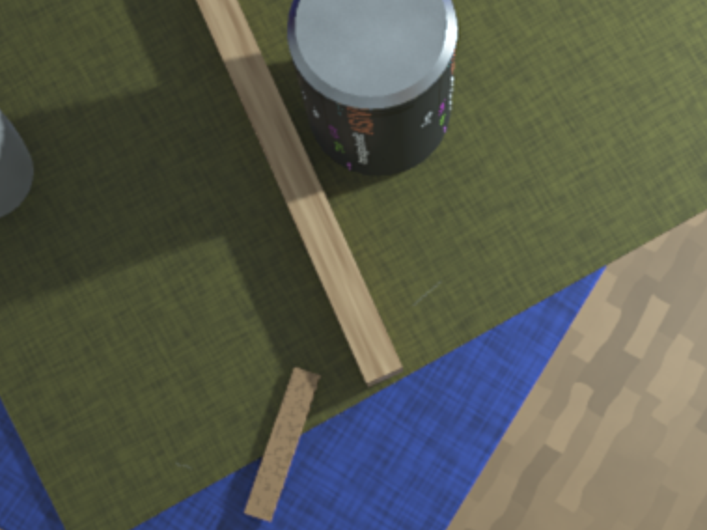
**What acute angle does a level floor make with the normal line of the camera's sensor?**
About 77°

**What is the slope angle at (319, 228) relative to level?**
About 0°

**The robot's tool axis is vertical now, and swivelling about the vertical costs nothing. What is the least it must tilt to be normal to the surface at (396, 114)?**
About 89°

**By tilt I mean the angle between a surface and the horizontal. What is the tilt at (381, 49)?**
About 0°

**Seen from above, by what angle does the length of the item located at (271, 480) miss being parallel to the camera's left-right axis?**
About 71°

